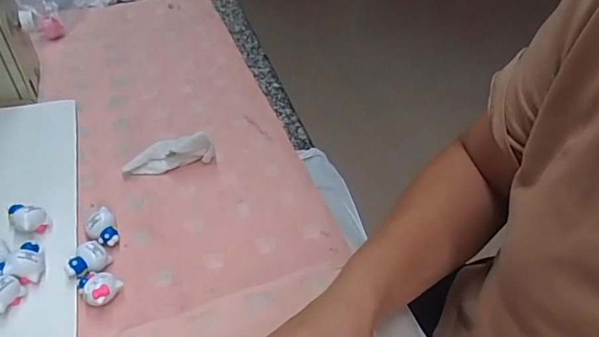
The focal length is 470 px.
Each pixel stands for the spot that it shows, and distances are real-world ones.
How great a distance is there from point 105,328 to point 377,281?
8.07 inches

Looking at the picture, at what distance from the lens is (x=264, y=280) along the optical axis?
0.378 metres

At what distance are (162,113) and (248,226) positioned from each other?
20.4cm

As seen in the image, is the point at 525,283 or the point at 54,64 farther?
the point at 54,64

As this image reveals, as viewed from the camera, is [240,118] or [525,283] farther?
[240,118]

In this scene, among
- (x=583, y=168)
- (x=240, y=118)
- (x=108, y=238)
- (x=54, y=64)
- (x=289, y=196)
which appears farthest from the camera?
(x=54, y=64)

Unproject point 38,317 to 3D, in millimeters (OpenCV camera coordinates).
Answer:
(-194, 110, 347)

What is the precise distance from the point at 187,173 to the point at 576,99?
1.110 feet

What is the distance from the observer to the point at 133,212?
17.02 inches

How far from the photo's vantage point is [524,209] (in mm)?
310

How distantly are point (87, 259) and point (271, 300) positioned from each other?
0.498 ft

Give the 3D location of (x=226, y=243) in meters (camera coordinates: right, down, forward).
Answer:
(-0.063, 0.065, 0.405)

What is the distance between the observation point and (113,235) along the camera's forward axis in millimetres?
399

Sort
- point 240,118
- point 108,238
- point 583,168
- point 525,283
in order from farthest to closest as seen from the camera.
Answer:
1. point 240,118
2. point 108,238
3. point 525,283
4. point 583,168

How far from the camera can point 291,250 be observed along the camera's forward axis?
40.2cm

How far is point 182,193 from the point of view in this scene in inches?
17.63

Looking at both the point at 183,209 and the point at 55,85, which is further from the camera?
the point at 55,85

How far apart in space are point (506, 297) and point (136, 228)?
0.997ft

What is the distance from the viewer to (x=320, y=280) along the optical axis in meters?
0.380

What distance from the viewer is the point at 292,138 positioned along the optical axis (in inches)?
20.24

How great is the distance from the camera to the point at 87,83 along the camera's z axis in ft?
1.893

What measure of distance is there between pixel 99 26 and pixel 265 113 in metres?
0.327

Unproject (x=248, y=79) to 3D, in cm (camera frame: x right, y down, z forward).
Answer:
(-6.4, -11.2, 59.2)
